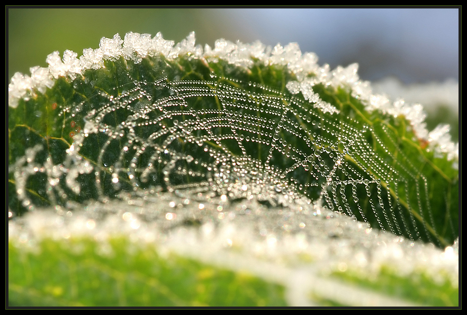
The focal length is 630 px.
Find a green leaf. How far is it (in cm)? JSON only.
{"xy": [218, 151], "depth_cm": 9.4}
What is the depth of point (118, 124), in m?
0.089
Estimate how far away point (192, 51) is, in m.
0.088
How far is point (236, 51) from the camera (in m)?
0.089
